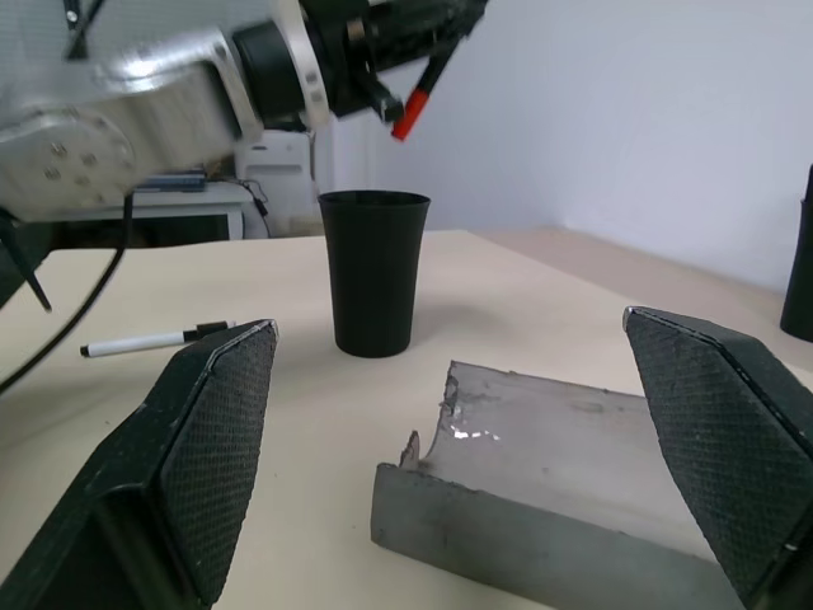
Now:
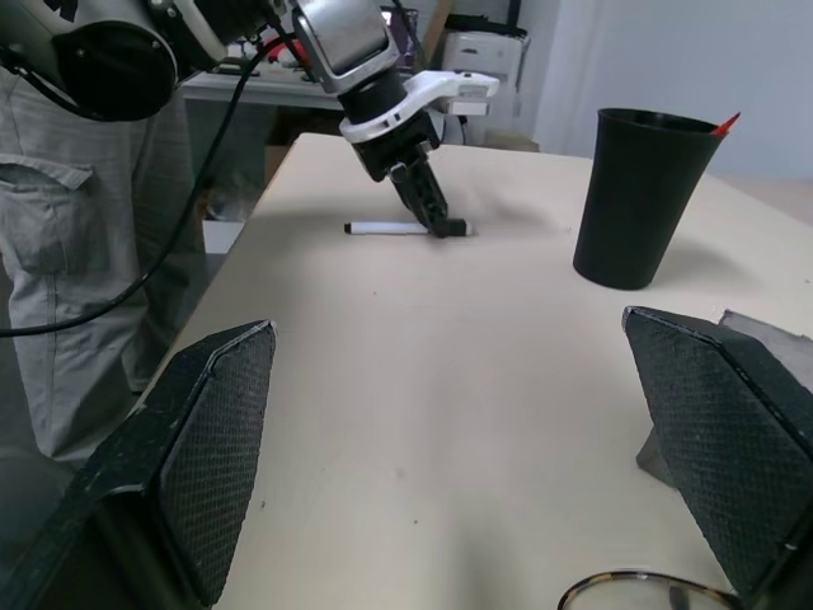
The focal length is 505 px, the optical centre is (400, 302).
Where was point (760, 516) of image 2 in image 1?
on the gripper
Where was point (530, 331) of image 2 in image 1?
[286, 423]
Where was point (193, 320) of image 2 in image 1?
out of view
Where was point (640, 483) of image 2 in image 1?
[382, 564]
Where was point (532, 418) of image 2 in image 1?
[275, 524]
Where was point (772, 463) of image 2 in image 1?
on the gripper
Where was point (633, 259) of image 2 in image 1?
[386, 328]
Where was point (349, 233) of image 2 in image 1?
[87, 356]
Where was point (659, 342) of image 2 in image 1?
on the gripper
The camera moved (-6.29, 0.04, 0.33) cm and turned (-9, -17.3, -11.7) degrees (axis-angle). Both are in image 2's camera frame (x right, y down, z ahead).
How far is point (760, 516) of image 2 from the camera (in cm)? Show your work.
Match in image 1: it moves with the camera, so can't triangulate
Estimated depth ≈ 6.5 cm
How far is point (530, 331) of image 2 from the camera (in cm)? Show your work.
Match in image 1: (286, 423)
Lens distortion: small
Without the rotation = (286, 423) rotated by (9, 17.3, 11.7) degrees = (427, 330)
Disparity in x = 427 − 530 = -103 px
Pixels from centre = 427 − 400 = 27 px
Depth = (focal length × move right − pixels from centre × move ahead) ÷ disparity = (505 × (-6.29) − 27 × 0.33) ÷ (-103) = (-3176.45 − 8.91) ÷ (-103) = -3185.36 ÷ (-103) = 30.9 cm
